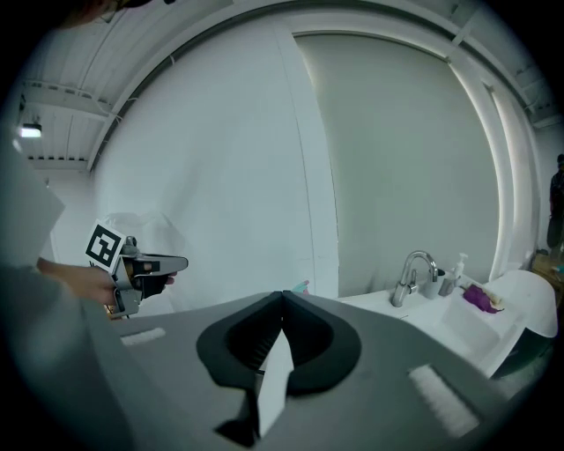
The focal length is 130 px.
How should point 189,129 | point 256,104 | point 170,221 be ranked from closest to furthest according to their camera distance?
point 256,104 → point 189,129 → point 170,221

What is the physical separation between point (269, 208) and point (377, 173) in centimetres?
53.3

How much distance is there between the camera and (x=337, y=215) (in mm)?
580

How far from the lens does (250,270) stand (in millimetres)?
553

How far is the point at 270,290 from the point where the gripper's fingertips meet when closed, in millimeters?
500

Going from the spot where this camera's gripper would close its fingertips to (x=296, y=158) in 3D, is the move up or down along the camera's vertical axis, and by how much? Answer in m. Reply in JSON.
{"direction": "up", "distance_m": 0.295}

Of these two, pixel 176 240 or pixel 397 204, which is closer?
pixel 397 204

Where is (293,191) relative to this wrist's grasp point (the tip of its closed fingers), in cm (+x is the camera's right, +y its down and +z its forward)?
(4.4, -17.8, 36.4)

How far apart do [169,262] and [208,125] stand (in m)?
0.63

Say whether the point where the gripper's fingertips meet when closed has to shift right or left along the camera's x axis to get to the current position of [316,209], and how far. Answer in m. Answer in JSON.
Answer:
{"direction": "right", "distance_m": 0.128}

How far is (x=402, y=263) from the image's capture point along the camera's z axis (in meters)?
0.56

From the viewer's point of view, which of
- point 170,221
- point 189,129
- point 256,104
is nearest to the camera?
point 256,104

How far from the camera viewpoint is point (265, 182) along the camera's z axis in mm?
483

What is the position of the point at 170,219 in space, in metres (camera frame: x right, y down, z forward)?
(-0.616, -0.036, 0.608)

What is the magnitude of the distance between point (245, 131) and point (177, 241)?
65.1 cm

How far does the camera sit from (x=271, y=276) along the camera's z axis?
1.765ft

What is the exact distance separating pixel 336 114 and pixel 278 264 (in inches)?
29.99

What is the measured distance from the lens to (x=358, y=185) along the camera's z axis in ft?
1.83

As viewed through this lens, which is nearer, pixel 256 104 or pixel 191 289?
pixel 256 104

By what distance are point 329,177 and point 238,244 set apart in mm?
440

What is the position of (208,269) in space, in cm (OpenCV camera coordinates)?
(-37.0, 21.4, 60.0)

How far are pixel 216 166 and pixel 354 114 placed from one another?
0.71 metres

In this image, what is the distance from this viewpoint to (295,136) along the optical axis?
43.6cm

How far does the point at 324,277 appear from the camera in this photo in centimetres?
49.6

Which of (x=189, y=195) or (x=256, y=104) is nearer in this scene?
(x=256, y=104)

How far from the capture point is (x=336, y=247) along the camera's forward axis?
0.47 metres

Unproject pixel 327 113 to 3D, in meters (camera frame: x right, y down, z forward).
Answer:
(0.219, -0.557, 0.523)
